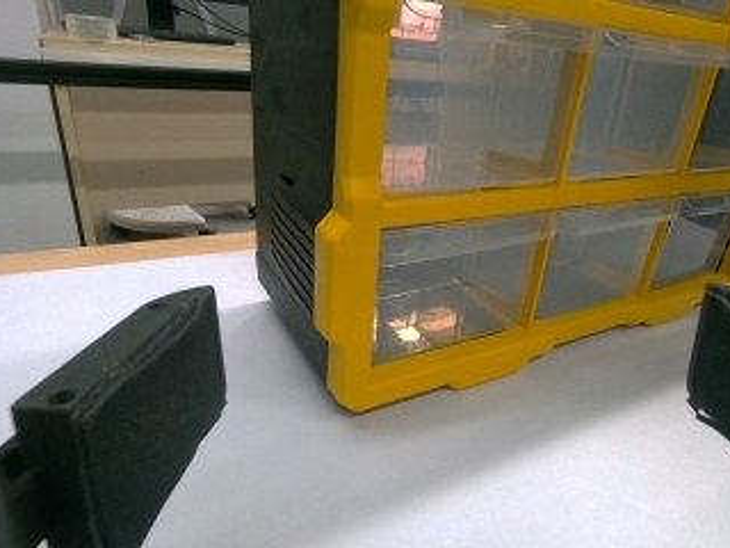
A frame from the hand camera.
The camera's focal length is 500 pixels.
- Has the surface at 231,407 got more than 40 centimeters of space between it and the camera?
= Nope.
- Give the depth of the surface at 372,284 relative to the camera. In cm, please. Leave out the unit.
= 22.9
- Judging by depth only, is the surface at 687,457 nearer to the viewer than the surface at 217,398?
= Nope.
- The surface at 140,106 — depth (cm)? Leave out the unit.
= 128.6
- Give the depth of the surface at 274,144 relative to the camera. In cm, please. Leave out the unit.
= 28.9
